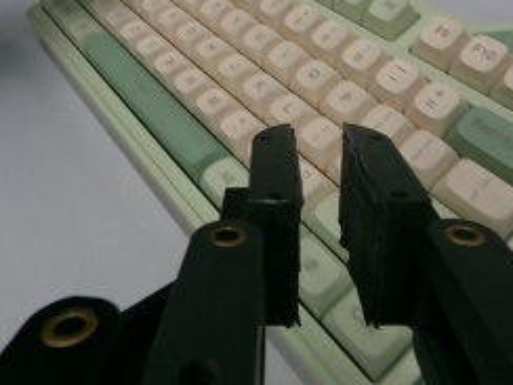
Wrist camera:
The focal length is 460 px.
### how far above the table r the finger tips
76 mm

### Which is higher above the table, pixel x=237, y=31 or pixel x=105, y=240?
pixel x=237, y=31

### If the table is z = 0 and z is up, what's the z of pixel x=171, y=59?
29 mm

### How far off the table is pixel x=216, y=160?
27 mm

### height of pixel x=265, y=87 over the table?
30 mm

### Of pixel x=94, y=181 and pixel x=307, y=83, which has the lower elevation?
pixel x=94, y=181

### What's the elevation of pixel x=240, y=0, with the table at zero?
31 mm

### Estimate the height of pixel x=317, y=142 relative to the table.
30 mm

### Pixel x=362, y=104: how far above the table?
31 mm

